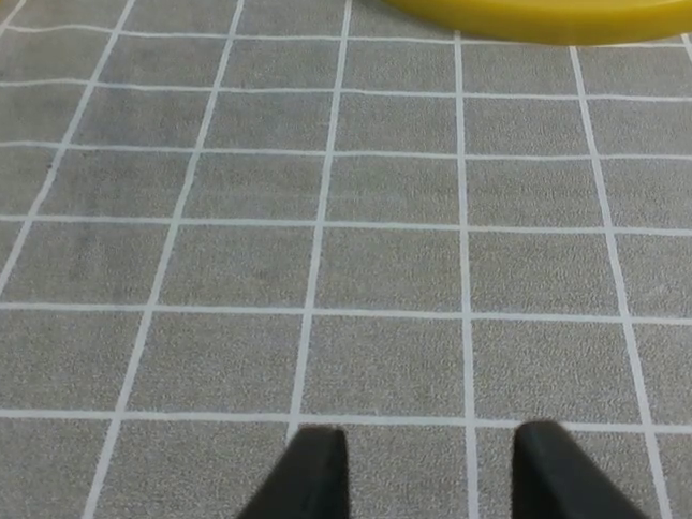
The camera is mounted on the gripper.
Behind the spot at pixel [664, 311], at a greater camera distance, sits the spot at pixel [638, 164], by 0.052 metres.
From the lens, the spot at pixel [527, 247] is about 0.313 metres away.
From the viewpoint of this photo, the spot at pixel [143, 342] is 0.288 metres away.
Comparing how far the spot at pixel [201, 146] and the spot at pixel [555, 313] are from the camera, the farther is the spot at pixel [201, 146].
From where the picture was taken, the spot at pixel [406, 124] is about 0.363 metres away.
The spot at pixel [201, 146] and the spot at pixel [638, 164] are 0.158 metres apart.
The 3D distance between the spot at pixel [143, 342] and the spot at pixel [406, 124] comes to 0.133 metres.
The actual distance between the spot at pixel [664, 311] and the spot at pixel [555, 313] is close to 0.033 metres.
